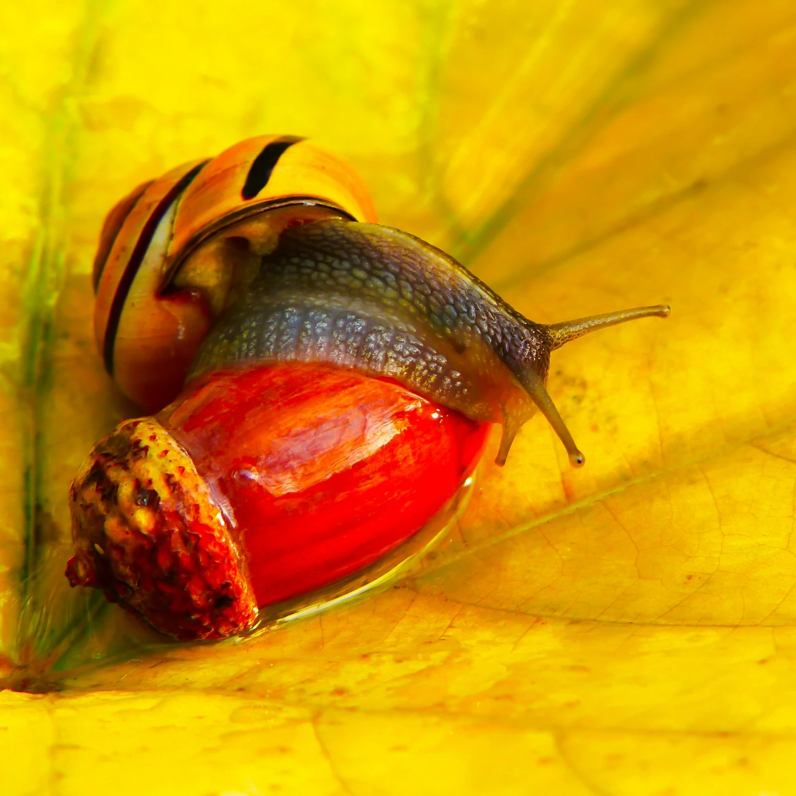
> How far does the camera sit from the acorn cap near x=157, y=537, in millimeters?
99 mm.
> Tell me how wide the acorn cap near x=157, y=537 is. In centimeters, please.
Best guess: 1.4 cm.
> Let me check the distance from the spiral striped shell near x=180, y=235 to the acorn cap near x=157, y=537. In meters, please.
That's roughly 0.021 m.
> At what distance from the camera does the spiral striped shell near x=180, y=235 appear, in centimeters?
The depth is 10.9 cm.
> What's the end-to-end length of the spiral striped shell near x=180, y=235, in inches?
0.8 in end to end.
